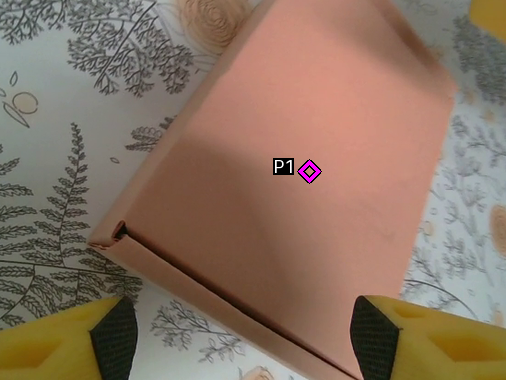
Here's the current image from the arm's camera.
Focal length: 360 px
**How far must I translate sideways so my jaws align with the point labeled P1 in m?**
0.022 meters right, approximately.

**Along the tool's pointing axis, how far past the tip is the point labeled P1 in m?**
It's 0.040 meters.

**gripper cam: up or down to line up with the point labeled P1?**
I'd say up.

